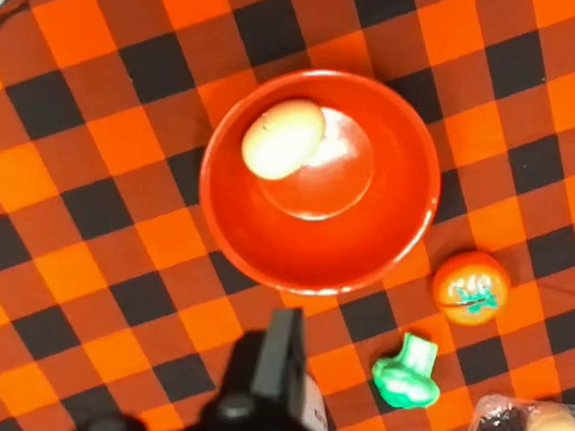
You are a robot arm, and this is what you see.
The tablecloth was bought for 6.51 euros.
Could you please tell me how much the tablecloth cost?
The tablecloth cost 6.51 euros.
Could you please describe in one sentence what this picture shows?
Seen from above, a red bowl holding a pale egg-shaped object sits on a checkered cloth, with a red tomato-like object and a green object to its lower right and a blurry dark shape at the bottom edge.
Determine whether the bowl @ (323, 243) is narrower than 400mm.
yes
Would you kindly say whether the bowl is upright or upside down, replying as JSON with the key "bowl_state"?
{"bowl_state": "upright"}
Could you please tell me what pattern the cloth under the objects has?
The cloth has a checkered pattern of orange, dark red and black squares.
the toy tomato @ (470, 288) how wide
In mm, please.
59mm
